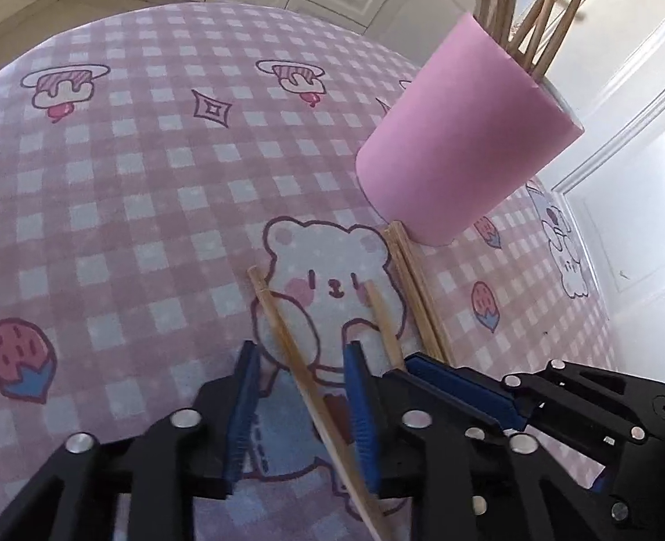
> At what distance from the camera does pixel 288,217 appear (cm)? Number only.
16.3
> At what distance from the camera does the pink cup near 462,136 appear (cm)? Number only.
14.3
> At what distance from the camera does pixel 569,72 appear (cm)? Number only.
49.3
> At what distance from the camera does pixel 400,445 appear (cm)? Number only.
7.8
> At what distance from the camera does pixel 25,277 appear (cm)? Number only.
9.4
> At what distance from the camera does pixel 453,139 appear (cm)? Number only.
14.7
